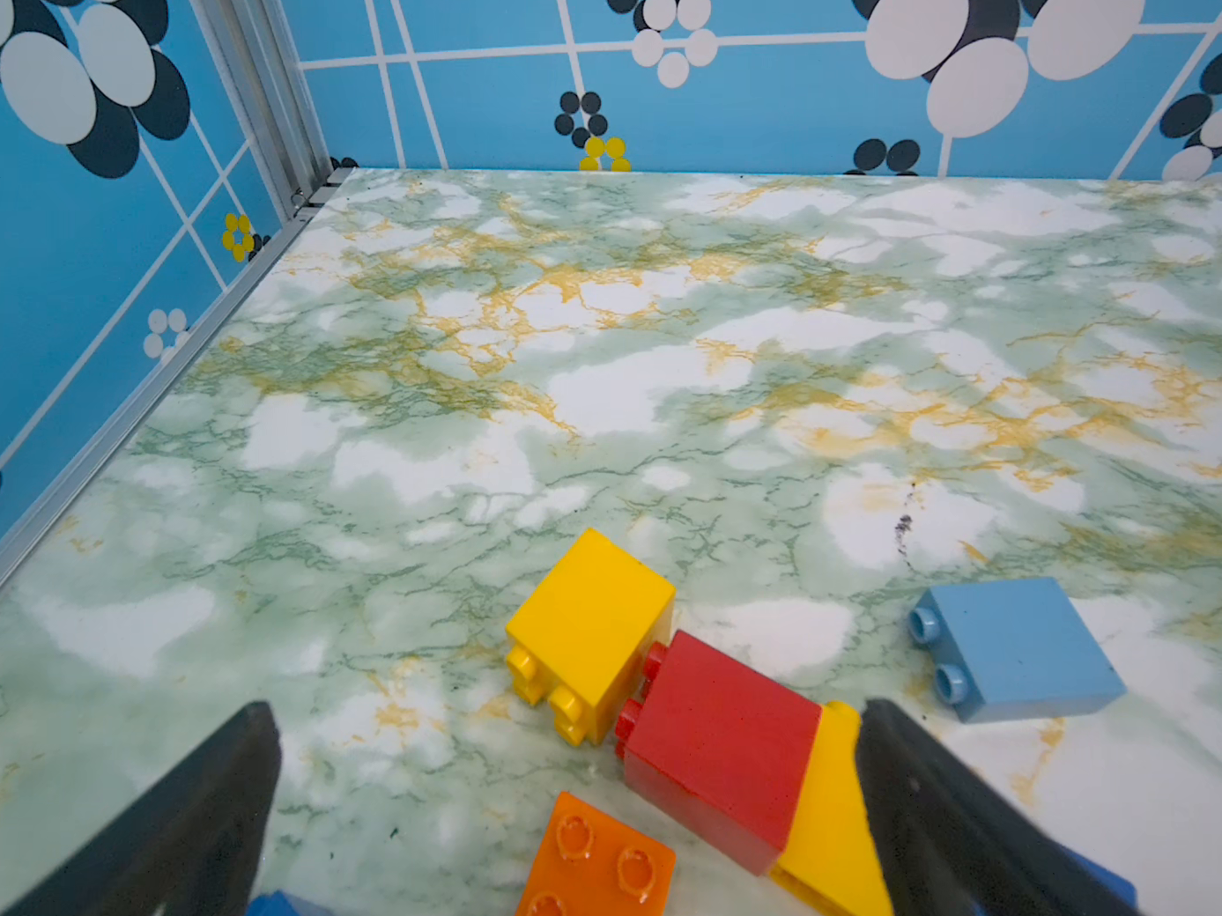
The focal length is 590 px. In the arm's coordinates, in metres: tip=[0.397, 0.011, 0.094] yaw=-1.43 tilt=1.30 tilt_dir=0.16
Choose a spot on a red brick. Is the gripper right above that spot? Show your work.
Red brick: at (722, 742)
Going straight down, the gripper lands at: (569, 851)
Offset right in the picture ~ 0.038 m
Offset up in the picture ~ 0.016 m
Picture right, in the arm's axes = (cos(yaw), sin(yaw)) = (cos(-1.43), sin(-1.43)) = (0.140, -0.990)
Picture up, in the arm's axes = (-sin(yaw), cos(yaw)) = (0.990, 0.140)
Move = offset right * picture right + offset up * picture up = 0.038 * (0.140, -0.990) + 0.016 * (0.990, 0.140) = (0.021, -0.035) m
Goal = tip + move = (0.397, 0.011) + (0.021, -0.035) = (0.418, -0.024) m
Distance to move = sqrt(0.021**2 + (-0.035)**2) = 0.041 m
Lined up (within 0.02 m)? 0.041 >= 0.02, so no
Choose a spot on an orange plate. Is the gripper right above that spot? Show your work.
Orange plate: at (595, 879)
Going straight down, the gripper lands at: (569, 851)
Offset right in the picture ~ 0.005 m
Offset up in the picture ~ -0.005 m
Picture right, in the arm's axes = (cos(yaw), sin(yaw)) = (cos(-1.43), sin(-1.43)) = (0.140, -0.990)
Picture up, in the arm's axes = (-sin(yaw), cos(yaw)) = (0.990, 0.140)
Move = offset right * picture right + offset up * picture up = 0.005 * (0.140, -0.990) + (-0.005) * (0.990, 0.140) = (-0.004, -0.006) m
Goal = tip + move = (0.397, 0.011) + (-0.004, -0.006) = (0.393, 0.005) m
Distance to move = sqrt((-0.004)**2 + (-0.006)**2) = 0.007 m
Lined up (within 0.02 m)? 0.007 < 0.02, so yes
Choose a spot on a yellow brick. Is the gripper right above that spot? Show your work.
Yellow brick: at (590, 624)
Going straight down, the gripper lands at: (569, 851)
Offset right in the picture ~ 0.007 m
Offset up in the picture ~ 0.044 m
Picture right, in the arm's axes = (cos(yaw), sin(yaw)) = (cos(-1.43), sin(-1.43)) = (0.140, -0.990)
Picture up, in the arm's axes = (-sin(yaw), cos(yaw)) = (0.990, 0.140)
Move = offset right * picture right + offset up * picture up = 0.007 * (0.140, -0.990) + 0.044 * (0.990, 0.140) = (0.045, -0.001) m
Goal = tip + move = (0.397, 0.011) + (0.045, -0.001) = (0.442, 0.010) m
Distance to move = sqrt(0.045**2 + (-0.001)**2) = 0.045 m
Lined up (within 0.02 m)? 0.045 >= 0.02, so no
